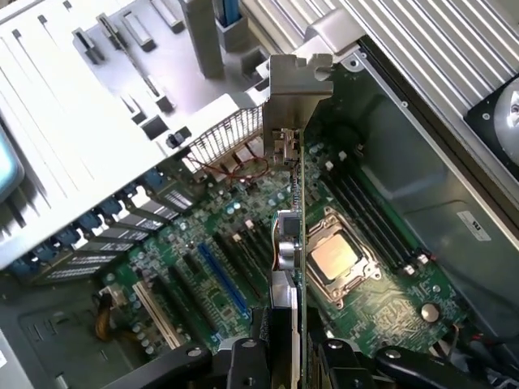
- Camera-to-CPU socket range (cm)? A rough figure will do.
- 36 cm
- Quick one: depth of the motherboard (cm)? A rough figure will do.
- 36 cm
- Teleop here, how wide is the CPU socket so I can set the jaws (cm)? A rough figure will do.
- 7 cm
